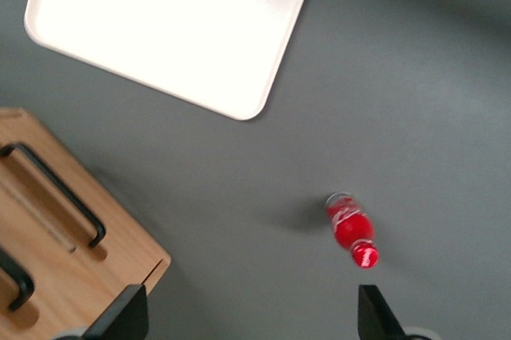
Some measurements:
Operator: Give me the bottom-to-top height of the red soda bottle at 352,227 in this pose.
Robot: It stands 18.9 cm high.
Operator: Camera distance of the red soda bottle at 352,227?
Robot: Roughly 46.0 cm from the viewpoint.
